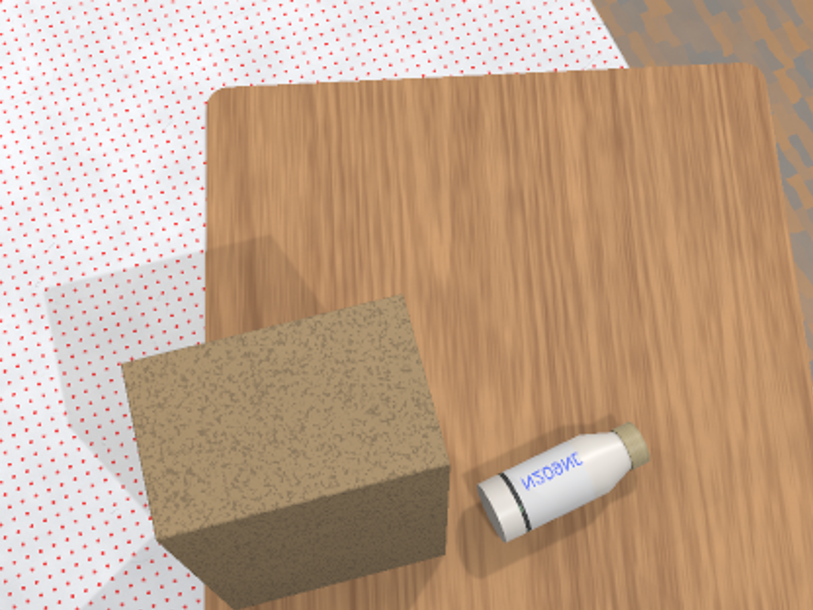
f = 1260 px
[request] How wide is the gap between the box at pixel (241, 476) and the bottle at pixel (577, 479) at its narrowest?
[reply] 3 cm
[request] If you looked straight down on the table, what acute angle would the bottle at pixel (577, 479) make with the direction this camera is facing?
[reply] 67 deg
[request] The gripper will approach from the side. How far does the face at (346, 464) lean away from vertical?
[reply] 90 deg
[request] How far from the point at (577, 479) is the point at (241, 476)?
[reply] 28 cm
